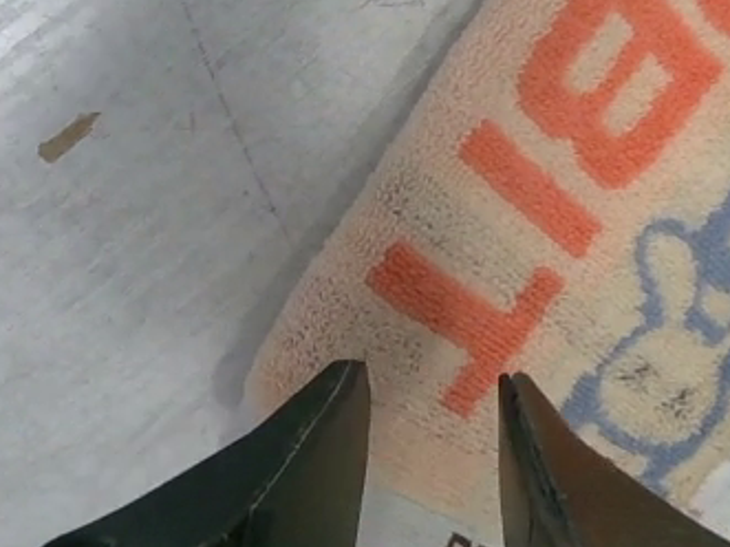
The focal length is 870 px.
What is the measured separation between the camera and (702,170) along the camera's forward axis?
0.187 meters

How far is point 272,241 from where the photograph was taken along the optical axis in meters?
0.172

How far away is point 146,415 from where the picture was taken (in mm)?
179

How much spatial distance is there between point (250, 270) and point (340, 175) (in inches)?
1.01

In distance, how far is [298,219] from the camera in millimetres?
172

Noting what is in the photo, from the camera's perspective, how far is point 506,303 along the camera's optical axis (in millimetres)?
185

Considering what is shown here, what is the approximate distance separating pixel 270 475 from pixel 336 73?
0.297 ft

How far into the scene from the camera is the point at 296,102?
164 millimetres

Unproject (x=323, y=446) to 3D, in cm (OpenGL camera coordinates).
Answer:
(-0.5, -2.2, -11.1)

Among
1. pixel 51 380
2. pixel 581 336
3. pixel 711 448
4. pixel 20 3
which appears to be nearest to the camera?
pixel 20 3

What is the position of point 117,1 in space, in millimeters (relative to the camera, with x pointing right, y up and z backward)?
(-42, 46, -153)

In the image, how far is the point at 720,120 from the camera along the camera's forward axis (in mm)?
184

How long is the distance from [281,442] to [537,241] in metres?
0.093

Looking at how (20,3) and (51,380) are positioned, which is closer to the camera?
(20,3)

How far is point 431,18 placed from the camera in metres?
0.164

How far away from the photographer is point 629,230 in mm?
188

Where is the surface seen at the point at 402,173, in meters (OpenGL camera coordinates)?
(0.008, 0.020, -0.173)

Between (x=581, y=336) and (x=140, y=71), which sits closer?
(x=140, y=71)

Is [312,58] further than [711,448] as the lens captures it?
No

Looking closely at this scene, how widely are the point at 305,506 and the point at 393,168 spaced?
0.087m

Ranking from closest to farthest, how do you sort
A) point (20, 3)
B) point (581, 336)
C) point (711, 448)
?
point (20, 3) < point (581, 336) < point (711, 448)

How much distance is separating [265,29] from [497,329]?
3.06 inches

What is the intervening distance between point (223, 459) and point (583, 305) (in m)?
0.112
